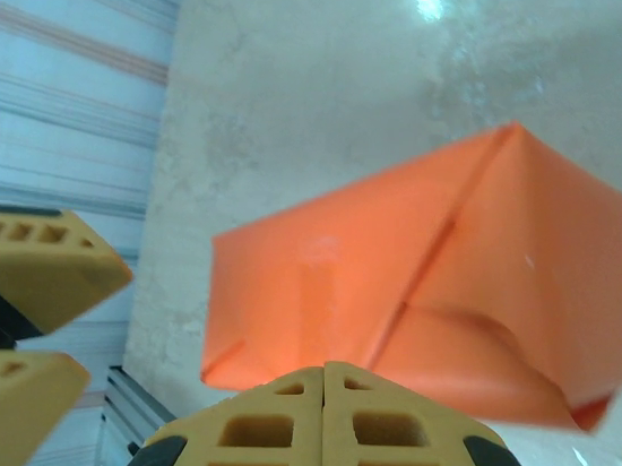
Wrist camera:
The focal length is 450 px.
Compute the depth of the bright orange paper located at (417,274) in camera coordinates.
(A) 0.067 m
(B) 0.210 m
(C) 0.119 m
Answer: (C)
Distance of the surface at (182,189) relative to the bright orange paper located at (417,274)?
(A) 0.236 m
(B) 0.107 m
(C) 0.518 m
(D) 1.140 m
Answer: (C)
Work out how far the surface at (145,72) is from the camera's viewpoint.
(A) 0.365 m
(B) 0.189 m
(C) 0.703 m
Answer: (C)
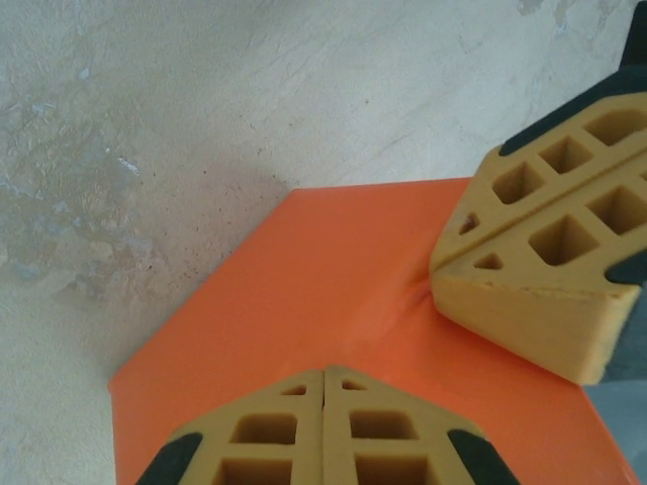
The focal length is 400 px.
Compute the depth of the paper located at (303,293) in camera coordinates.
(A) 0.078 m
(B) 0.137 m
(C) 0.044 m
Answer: (B)
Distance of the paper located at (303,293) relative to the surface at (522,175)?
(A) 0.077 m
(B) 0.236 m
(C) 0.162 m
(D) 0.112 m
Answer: (A)
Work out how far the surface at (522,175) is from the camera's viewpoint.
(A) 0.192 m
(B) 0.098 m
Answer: (B)
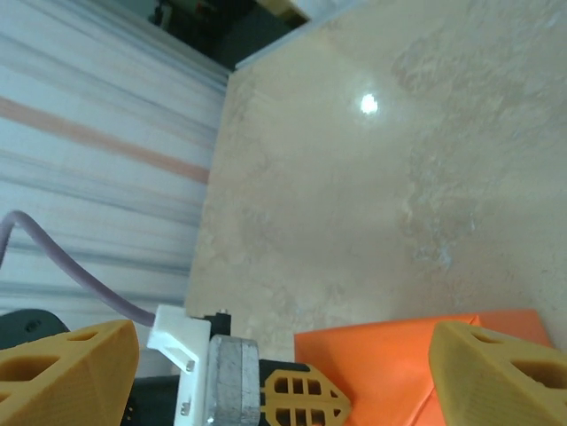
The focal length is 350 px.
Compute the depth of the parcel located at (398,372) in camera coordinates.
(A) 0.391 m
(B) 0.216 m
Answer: (B)
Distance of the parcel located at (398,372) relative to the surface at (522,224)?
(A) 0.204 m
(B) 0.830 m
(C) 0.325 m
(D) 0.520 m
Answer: (A)
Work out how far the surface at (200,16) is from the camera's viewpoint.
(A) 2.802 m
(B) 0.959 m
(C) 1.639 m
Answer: (A)
